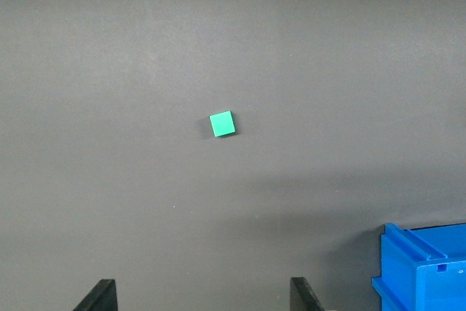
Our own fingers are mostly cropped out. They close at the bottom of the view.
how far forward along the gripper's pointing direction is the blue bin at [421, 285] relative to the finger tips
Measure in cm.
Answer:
about 26.8 cm
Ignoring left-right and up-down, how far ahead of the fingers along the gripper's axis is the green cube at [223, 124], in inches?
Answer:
about 14.0 in
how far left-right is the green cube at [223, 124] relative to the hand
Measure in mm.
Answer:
10 mm right
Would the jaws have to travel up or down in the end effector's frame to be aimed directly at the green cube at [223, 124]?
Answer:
up
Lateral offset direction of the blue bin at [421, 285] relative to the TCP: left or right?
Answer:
right
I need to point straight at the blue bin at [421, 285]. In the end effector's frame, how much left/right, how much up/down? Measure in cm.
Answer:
30.6 cm right, 11.1 cm down
